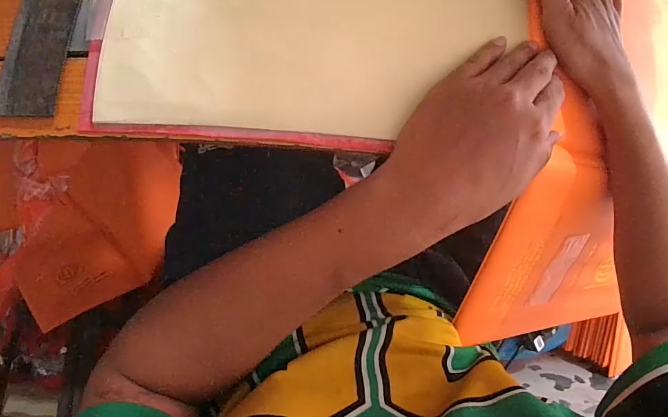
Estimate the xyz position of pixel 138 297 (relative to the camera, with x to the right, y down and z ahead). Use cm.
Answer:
(-14.7, 6.3, 28.6)

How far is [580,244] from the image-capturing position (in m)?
0.38

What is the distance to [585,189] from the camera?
0.33 meters

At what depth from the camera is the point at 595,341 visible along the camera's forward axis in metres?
0.84

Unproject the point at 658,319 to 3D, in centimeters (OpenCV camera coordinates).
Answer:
(28.3, 9.9, 28.5)

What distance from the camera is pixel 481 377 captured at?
0.27 metres

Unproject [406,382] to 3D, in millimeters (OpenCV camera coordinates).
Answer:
(50, 128, 290)

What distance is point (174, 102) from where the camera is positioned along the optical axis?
0.759ft

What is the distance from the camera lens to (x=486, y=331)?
41.9 centimetres

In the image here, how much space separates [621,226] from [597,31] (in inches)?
6.95

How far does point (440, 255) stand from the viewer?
41.9 centimetres

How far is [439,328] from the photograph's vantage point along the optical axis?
14.10 inches

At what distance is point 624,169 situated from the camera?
11.69 inches
